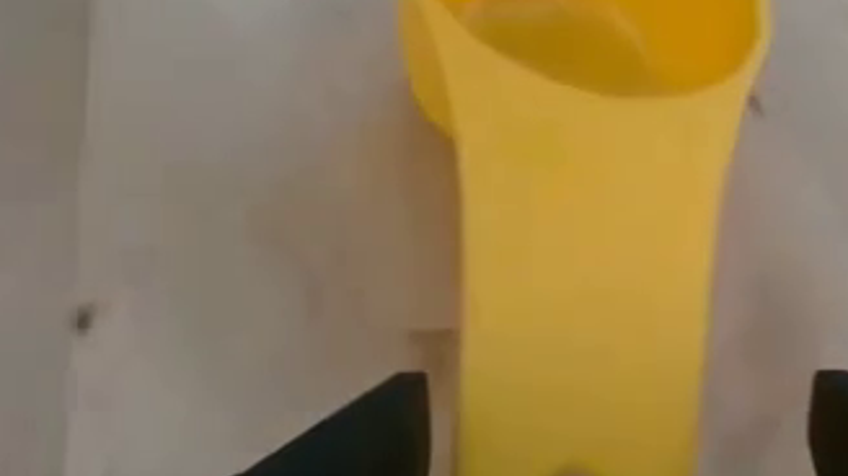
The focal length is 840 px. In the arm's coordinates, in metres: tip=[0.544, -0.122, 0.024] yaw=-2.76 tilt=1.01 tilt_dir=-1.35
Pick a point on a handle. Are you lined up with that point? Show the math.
Handle: pixel (572, 311)
Where the gripper would land, going straight down: (616, 405)
Error right in the picture: about -0.007 m
Error up in the picture: about 0.009 m
Picture right, in the arm's axes = (cos(yaw), sin(yaw)) = (cos(-2.76), sin(-2.76)) = (-0.928, -0.372)
Picture up, in the arm's axes = (-sin(yaw), cos(yaw)) = (0.372, -0.928)
Move = error right * picture right + error up * picture up = -0.007 * (-0.928, -0.372) + 0.009 * (0.372, -0.928) = (0.010, -0.006) m
Target = tip + move = (0.544, -0.122) + (0.010, -0.006) = (0.554, -0.128) m
Distance to move = sqrt(0.010^2 + (-0.006)^2) = 0.012 m
Lined up (within 0.02 m)? 0.012 < 0.02, so yes
